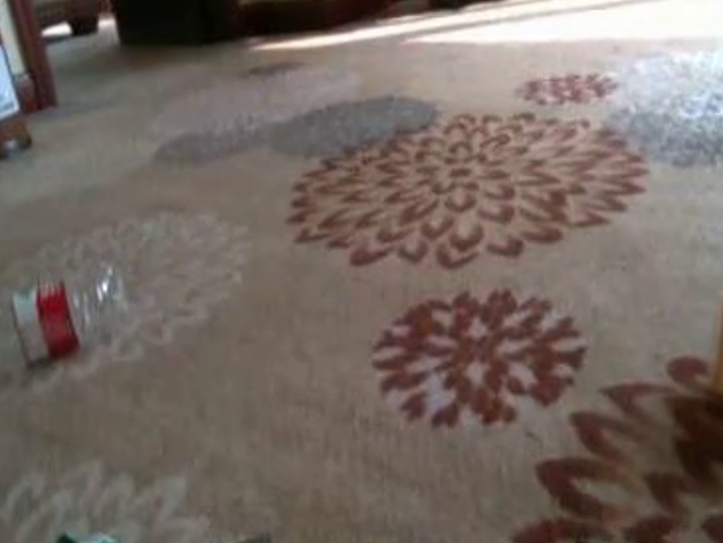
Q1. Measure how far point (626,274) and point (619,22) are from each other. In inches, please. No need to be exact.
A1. 50

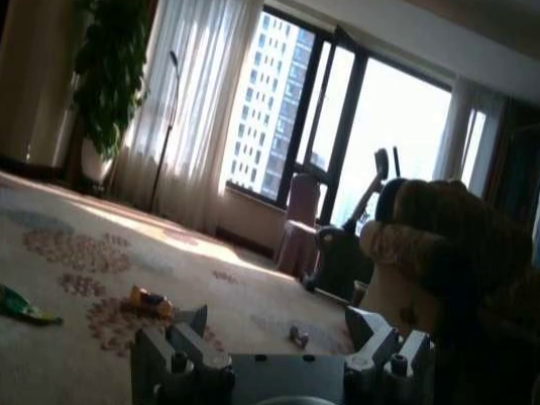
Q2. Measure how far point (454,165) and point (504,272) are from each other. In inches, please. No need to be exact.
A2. 92

